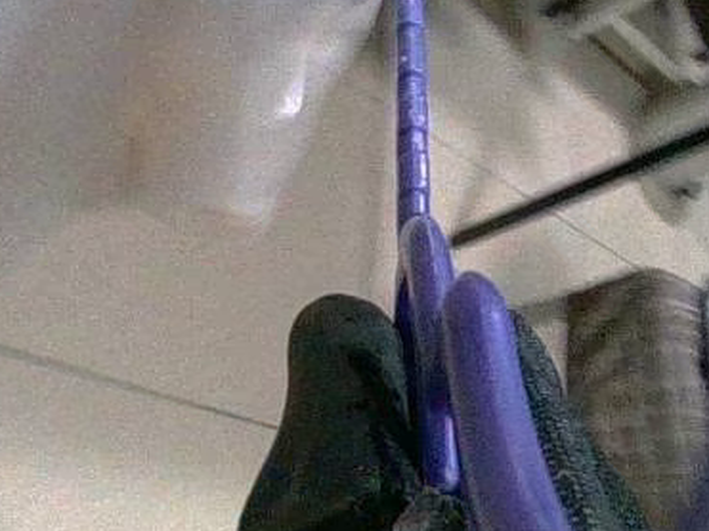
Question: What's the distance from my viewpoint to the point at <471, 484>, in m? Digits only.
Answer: 0.064

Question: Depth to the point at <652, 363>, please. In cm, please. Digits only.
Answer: 86.6

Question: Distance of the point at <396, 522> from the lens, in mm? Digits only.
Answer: 62

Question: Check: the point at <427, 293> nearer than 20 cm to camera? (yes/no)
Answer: yes

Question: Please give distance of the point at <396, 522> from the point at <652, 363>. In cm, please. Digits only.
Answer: 87.5

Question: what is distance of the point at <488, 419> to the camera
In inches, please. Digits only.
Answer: 2.6

